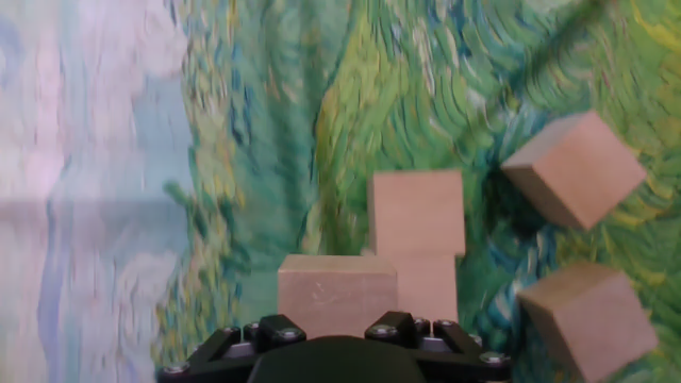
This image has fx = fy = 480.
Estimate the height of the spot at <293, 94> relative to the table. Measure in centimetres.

0.0

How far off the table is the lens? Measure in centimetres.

37.6

